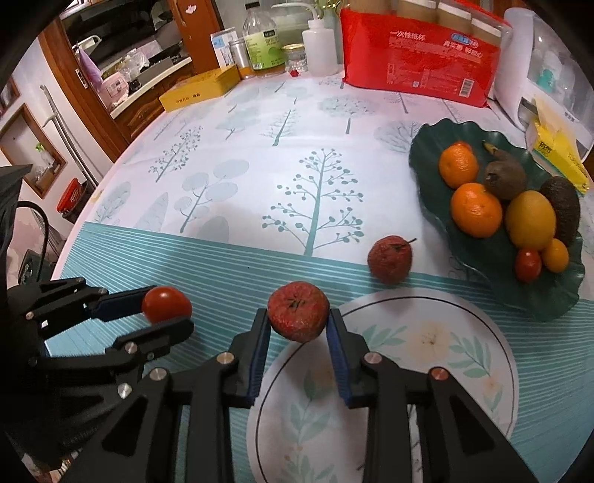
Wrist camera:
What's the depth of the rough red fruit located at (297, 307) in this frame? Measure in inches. That's 4.1 inches.
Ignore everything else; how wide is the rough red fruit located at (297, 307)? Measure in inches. Around 1.2 inches, I'd say.
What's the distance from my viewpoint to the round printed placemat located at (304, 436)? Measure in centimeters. 10.8 centimeters.
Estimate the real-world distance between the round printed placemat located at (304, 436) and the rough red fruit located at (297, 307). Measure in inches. Best guess: 3.5 inches.
